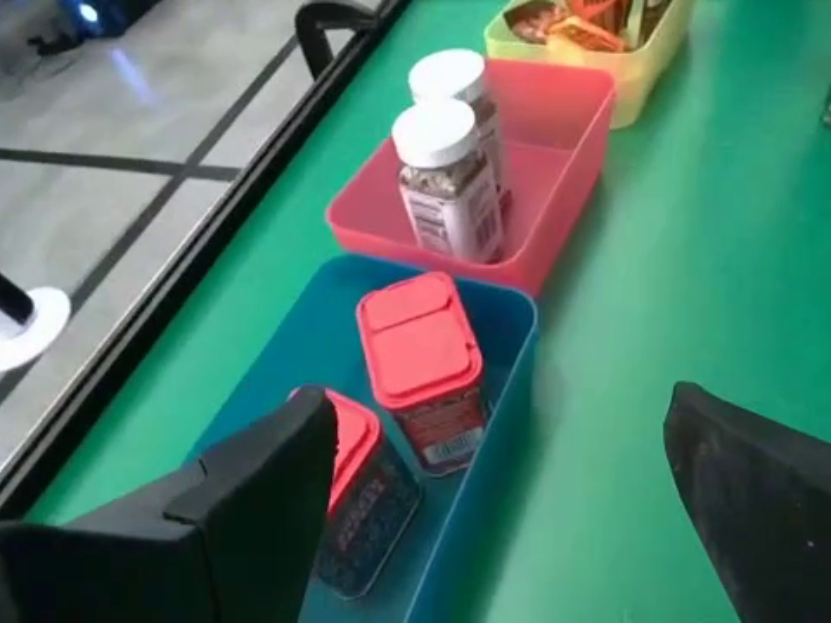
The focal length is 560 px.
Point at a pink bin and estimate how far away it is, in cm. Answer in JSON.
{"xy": [556, 97], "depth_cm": 42.5}
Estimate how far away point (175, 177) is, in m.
2.233
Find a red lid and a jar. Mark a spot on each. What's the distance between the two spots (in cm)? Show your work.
Red lid: pixel (414, 326), depth ≈ 26.3 cm
Jar: pixel (445, 175), depth ≈ 30.9 cm
Gap across the image ≈ 8.3 cm
Depth gap = 30.9 - 26.3 = 4.6 cm
Distance = √(gap across the image² + depth gap²) = √(8.3² + 4.6²) = 9.5 cm
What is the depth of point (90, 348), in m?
1.715
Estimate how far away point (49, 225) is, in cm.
219.8
